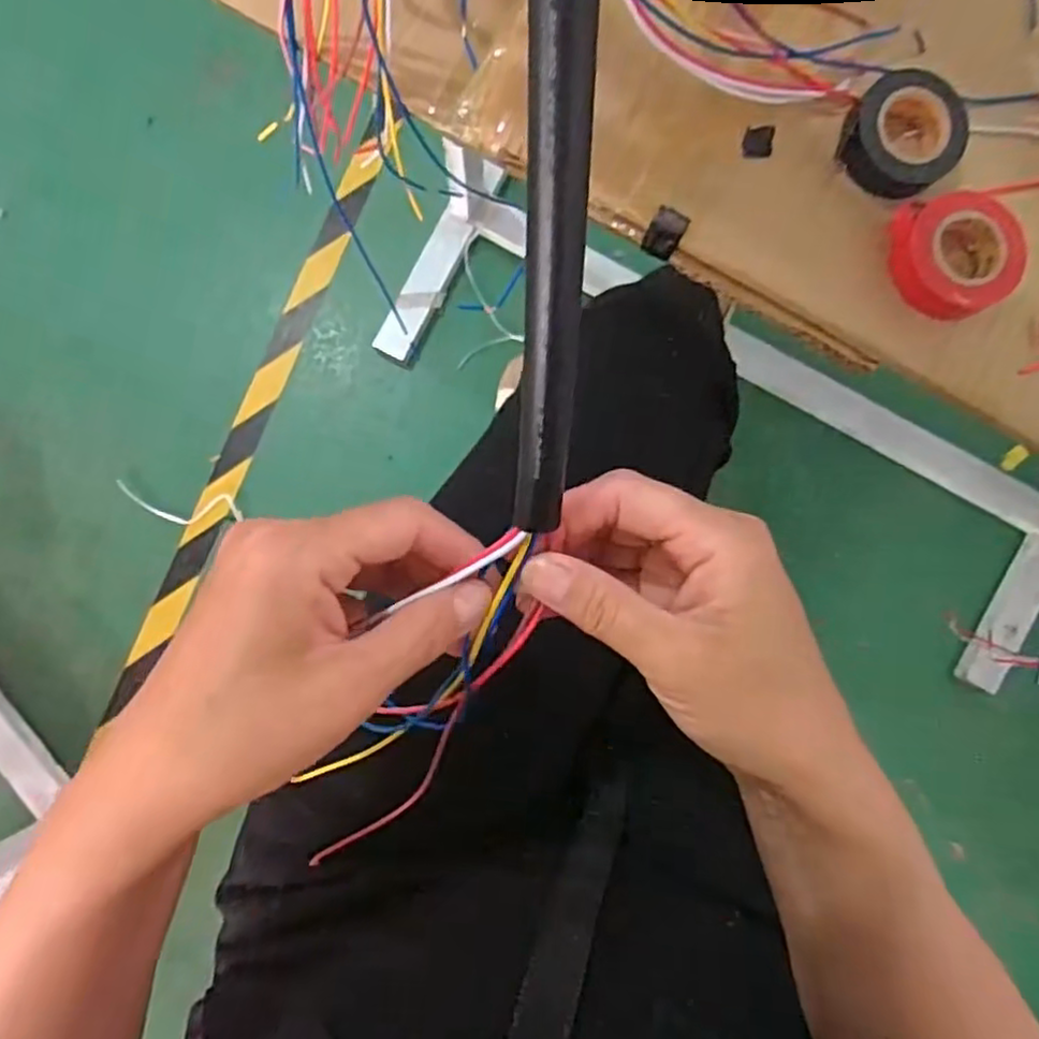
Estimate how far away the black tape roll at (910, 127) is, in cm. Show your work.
Opposite edges: (854, 184), (952, 86)
Physical size ≈ 6.8 cm
Size in the image = √((952 - 854)² + (184 - 86)²) = 139 px
Focal length ≈ 730 px
Depth = focal length · physical size / size in the image = 730 · 6.8 / 139 = 35.7 cm
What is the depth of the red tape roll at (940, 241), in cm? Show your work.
Opposite edges: (886, 256), (1028, 255)
Physical size ≈ 7.0 cm
Size in the image = √((1028 - 886)² + (256 - 255)²) = 142 px
Depth = focal length · physical size / size in the image = 730 · 7.0 / 142 = 36.0 cm
